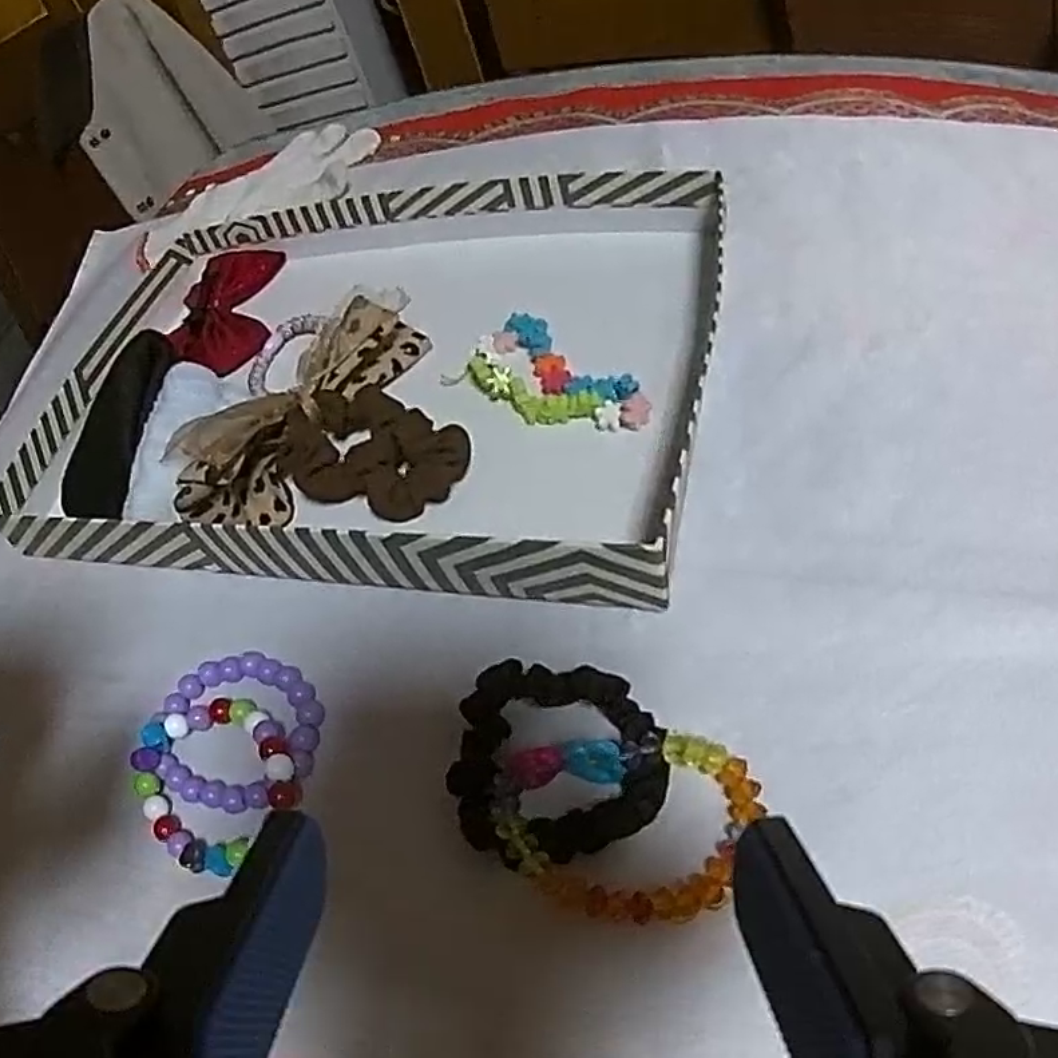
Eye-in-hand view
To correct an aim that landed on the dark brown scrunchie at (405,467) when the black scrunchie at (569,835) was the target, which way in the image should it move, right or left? Right
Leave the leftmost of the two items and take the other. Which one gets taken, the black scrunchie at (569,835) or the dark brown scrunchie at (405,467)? The black scrunchie
